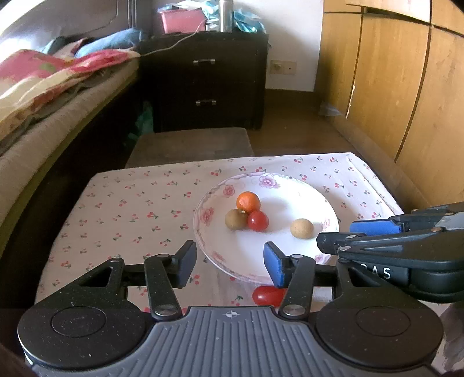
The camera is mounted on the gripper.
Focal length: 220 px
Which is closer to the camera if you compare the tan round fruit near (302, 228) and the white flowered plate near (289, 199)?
The tan round fruit
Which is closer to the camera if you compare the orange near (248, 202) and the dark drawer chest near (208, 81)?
The orange
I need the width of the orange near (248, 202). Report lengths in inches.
Around 1.3 inches
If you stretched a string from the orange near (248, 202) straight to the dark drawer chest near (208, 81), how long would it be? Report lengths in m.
Around 0.786 meters
